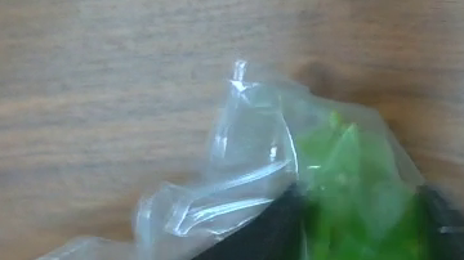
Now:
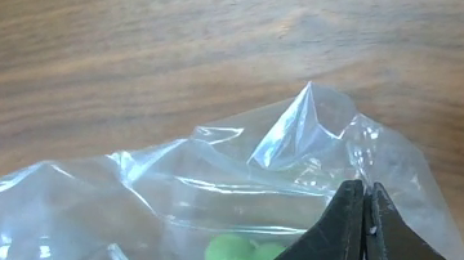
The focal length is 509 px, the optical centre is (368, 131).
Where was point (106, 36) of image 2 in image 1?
[61, 75]
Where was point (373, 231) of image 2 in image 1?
on the gripper
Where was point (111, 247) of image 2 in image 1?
out of view
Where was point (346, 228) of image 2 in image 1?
on the gripper
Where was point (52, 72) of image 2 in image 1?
out of view
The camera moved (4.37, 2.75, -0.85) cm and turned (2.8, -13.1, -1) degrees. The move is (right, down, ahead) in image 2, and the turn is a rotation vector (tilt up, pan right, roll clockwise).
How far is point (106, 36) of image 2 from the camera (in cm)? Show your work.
In image 1: (61, 75)
Lens distortion: too large to triangulate
Depth by eye ≈ 21.2 cm
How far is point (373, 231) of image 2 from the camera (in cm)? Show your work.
In image 1: it moves with the camera, so can't triangulate
Depth by eye ≈ 10.4 cm
